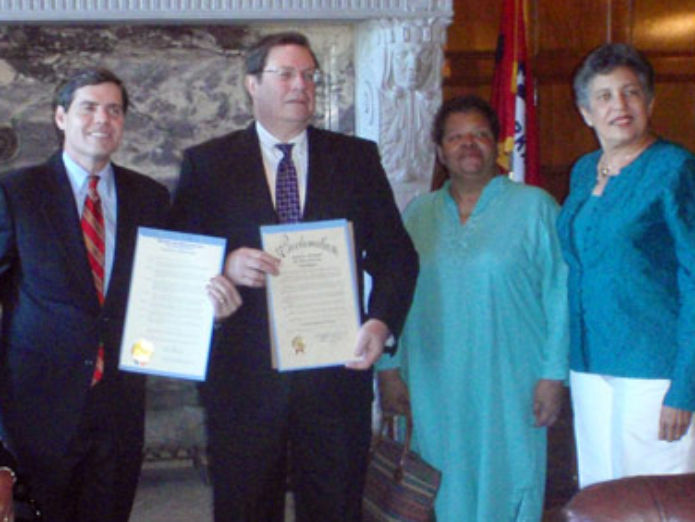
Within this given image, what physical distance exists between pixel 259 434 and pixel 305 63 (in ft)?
2.89

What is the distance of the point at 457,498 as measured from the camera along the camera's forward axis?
2909 millimetres

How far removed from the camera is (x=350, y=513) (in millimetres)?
2755

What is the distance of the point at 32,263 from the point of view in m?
2.54

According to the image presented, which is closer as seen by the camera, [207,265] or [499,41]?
[207,265]

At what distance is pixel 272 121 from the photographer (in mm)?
2711

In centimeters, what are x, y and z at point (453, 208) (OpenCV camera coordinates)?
(27, -14, 297)

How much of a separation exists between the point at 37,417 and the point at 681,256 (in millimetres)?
1501

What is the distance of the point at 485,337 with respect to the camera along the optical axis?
2.86 metres

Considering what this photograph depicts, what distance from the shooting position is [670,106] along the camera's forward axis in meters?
5.08

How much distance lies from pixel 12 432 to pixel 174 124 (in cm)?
214

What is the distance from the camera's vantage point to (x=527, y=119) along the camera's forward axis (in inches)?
179

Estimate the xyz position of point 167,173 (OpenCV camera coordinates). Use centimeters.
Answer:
(-72, -35, 450)

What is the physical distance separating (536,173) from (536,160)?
0.05m

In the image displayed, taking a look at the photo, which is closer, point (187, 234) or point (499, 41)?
point (187, 234)

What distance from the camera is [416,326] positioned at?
117 inches

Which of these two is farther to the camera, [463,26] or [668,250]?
[463,26]

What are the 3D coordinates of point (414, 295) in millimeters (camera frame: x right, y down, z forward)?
(171, 88, 2932)

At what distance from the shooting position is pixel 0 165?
4268 millimetres

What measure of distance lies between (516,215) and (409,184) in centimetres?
139

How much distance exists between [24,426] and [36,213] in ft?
1.60
